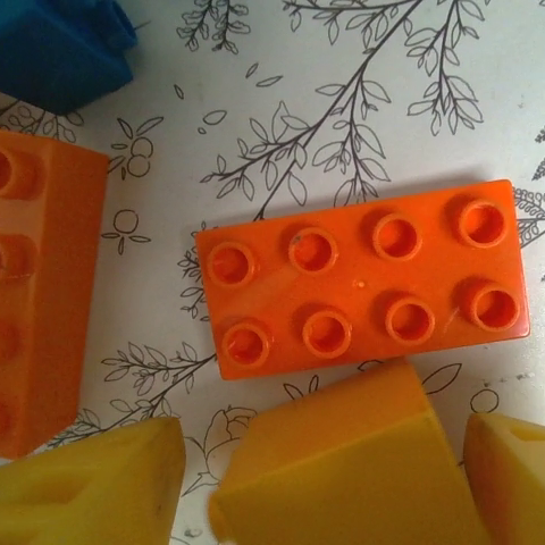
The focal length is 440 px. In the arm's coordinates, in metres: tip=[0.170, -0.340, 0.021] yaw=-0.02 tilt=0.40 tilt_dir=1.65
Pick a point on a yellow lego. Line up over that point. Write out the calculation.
Yellow lego: pixel (349, 464)
Where the gripper would land: (324, 435)
Gap right in the picture ~ 0.005 m
Gap up in the picture ~ 0.005 m (measured in the arm's xy plane; from this camera angle, the point appears below the landing spot)
Picture right, in the arm's axes = (cos(yaw), sin(yaw)) = (cos(-0.02), sin(-0.02)) = (1.000, -0.020)
Picture up, in the arm's axes = (-sin(yaw), cos(yaw)) = (0.020, 1.000)
Move = gap right * picture right + gap up * picture up = 0.005 * (1.000, -0.020) + 0.005 * (0.020, 1.000) = (0.005, 0.005) m
Goal = tip + move = (0.170, -0.340) + (0.005, 0.005) = (0.175, -0.335) m
Distance to move = sqrt(0.005**2 + 0.005**2) = 0.007 m
Lined up before moving (within 0.02 m)? 0.007 < 0.02, so yes
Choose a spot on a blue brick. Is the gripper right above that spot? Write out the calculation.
Blue brick: pixel (51, 53)
Where the gripper would land: (324, 435)
Gap right in the picture ~ -0.046 m
Gap up in the picture ~ 0.074 m
Picture right, in the arm's axes = (cos(yaw), sin(yaw)) = (cos(-0.02), sin(-0.02)) = (1.000, -0.020)
Picture up, in the arm's axes = (-sin(yaw), cos(yaw)) = (0.020, 1.000)
Move = gap right * picture right + gap up * picture up = -0.046 * (1.000, -0.020) + 0.074 * (0.020, 1.000) = (-0.045, 0.075) m
Goal = tip + move = (0.170, -0.340) + (-0.045, 0.075) = (0.125, -0.265) m
Distance to move = sqrt((-0.045)**2 + 0.075**2) = 0.087 m
Lined up (within 0.02 m)? 0.087 >= 0.02, so no
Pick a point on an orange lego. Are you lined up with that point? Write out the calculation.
Orange lego: pixel (25, 193)
Where the gripper would land: (324, 435)
Gap right in the picture ~ -0.054 m
Gap up in the picture ~ 0.051 m
Picture right, in the arm's axes = (cos(yaw), sin(yaw)) = (cos(-0.02), sin(-0.02)) = (1.000, -0.020)
Picture up, in the arm's axes = (-sin(yaw), cos(yaw)) = (0.020, 1.000)
Move = gap right * picture right + gap up * picture up = -0.054 * (1.000, -0.020) + 0.051 * (0.020, 1.000) = (-0.053, 0.052) m
Goal = tip + move = (0.170, -0.340) + (-0.053, 0.052) = (0.117, -0.288) m
Distance to move = sqrt((-0.053)**2 + 0.052**2) = 0.074 m
Lined up (within 0.02 m)? 0.074 >= 0.02, so no
